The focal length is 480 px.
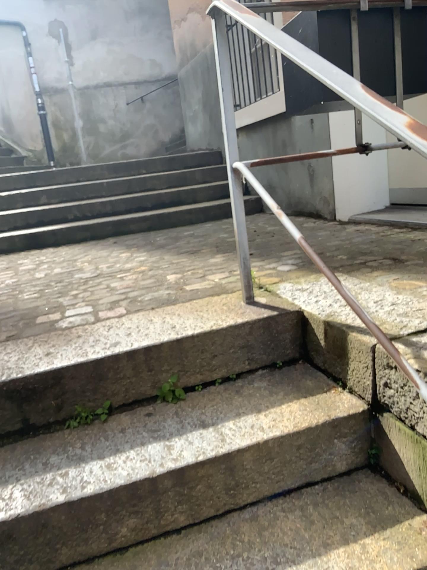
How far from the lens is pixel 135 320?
4.98ft

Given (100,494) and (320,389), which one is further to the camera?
(320,389)

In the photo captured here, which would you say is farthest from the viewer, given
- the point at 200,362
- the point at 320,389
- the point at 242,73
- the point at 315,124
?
the point at 242,73

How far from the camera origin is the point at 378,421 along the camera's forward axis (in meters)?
1.20

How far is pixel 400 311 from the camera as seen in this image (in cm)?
130

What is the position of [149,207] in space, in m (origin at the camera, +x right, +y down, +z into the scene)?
(-0.56, -0.63, 4.22)

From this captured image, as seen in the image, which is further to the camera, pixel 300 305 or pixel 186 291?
pixel 186 291

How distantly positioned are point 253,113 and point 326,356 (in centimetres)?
310

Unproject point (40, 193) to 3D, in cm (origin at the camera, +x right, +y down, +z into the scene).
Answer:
(-156, -77, 432)

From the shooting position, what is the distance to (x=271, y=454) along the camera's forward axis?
1149mm

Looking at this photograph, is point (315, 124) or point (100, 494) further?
point (315, 124)

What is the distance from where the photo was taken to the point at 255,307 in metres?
1.50

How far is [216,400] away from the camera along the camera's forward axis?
4.37ft

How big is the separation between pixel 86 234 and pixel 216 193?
1274 mm

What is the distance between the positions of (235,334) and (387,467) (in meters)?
0.53

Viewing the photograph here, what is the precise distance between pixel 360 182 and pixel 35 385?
2434 mm

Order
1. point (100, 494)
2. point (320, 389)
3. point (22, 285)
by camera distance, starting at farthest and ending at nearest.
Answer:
point (22, 285), point (320, 389), point (100, 494)

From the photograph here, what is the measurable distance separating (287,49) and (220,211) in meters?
3.13

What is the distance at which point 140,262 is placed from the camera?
2.53 metres

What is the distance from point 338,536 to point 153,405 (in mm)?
576

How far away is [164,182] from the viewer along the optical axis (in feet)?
15.2

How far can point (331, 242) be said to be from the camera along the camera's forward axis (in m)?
2.34

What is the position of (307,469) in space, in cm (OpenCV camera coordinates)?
(24, 48, 120)
